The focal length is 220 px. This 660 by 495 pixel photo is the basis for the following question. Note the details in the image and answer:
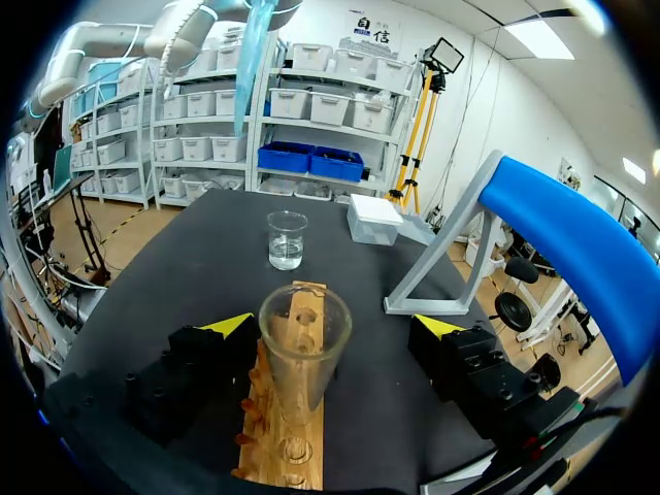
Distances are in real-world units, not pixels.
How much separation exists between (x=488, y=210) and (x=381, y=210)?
274mm

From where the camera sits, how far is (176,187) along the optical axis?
173.6 centimetres

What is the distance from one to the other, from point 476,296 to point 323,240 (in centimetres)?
176.9

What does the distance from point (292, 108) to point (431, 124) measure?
1468 mm

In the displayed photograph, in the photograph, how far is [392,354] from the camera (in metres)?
0.25

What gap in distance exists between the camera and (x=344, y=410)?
18.1cm

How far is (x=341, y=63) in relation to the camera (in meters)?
1.25

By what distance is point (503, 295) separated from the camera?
1042mm

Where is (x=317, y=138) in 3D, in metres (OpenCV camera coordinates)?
(-0.179, -1.045, 2.045)

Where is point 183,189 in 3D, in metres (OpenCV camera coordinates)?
(-1.567, -0.537, 1.807)

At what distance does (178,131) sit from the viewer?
5.788 ft

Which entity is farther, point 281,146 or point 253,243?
point 281,146

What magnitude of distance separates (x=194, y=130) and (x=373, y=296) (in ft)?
8.23

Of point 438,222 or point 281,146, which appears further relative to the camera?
point 438,222

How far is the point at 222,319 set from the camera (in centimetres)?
25.1

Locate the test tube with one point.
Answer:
(303, 351)

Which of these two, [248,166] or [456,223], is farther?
[248,166]

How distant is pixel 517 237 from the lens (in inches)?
87.53
